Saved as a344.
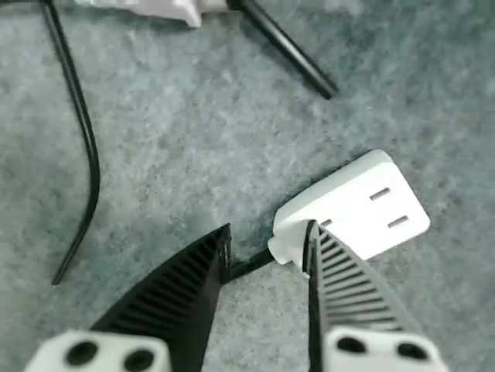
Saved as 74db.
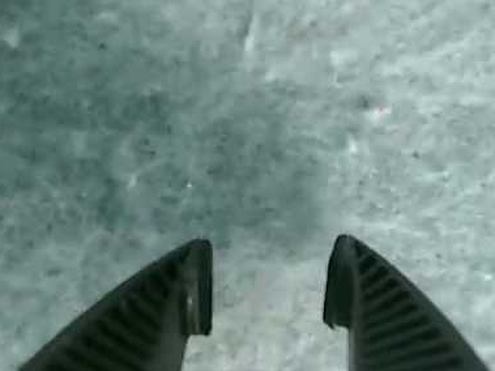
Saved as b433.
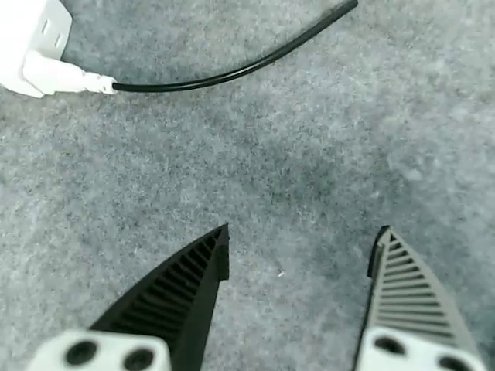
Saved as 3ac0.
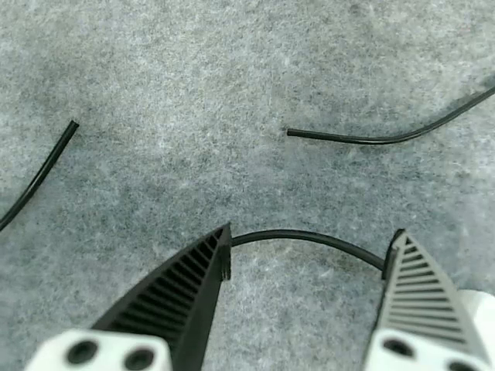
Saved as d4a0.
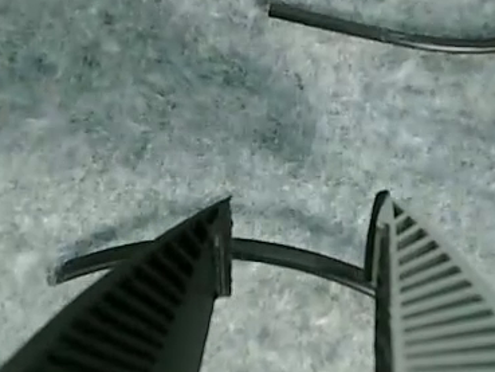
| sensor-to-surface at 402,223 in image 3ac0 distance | 16.4 cm |
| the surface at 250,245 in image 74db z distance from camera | 14.3 cm |
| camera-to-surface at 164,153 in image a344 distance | 14.0 cm |
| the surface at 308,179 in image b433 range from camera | 15.9 cm |
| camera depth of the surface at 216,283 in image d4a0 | 12.2 cm |
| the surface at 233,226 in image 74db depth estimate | 14.3 cm |
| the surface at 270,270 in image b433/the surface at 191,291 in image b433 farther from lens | The surface at 270,270 in image b433 |
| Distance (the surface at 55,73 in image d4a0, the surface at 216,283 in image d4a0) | 6.3 cm |
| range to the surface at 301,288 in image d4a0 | 14.9 cm |
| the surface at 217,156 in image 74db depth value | 14.1 cm |
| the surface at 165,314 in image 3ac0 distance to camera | 8.7 cm |
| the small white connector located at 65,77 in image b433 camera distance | 16.2 cm |
